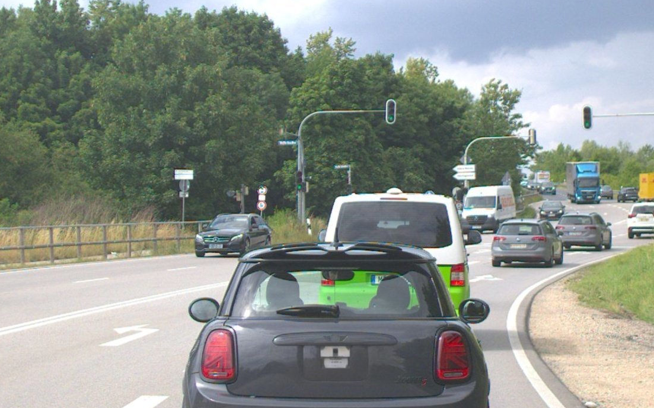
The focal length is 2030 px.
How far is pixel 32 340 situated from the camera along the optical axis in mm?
26061

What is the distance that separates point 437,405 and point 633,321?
23.2m

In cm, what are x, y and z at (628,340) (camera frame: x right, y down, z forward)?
(422, 190, 2847)

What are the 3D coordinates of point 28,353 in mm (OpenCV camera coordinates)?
(-3495, 1744, 23641)

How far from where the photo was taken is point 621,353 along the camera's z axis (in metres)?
26.1

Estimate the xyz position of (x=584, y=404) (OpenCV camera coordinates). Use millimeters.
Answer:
(2225, 1722, 17585)

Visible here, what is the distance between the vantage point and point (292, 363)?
1056 centimetres

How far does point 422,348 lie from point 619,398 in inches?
356

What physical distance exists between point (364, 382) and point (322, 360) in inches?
13.5

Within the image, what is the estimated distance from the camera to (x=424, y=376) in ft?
34.9

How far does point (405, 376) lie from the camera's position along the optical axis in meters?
10.4

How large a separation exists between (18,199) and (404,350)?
6909 cm

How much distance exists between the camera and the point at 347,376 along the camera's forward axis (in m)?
10.6

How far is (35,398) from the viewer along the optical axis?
703 inches

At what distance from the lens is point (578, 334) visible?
97.8ft

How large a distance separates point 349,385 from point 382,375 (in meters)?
0.23

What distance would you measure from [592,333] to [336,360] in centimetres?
1939

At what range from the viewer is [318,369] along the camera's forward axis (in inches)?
417
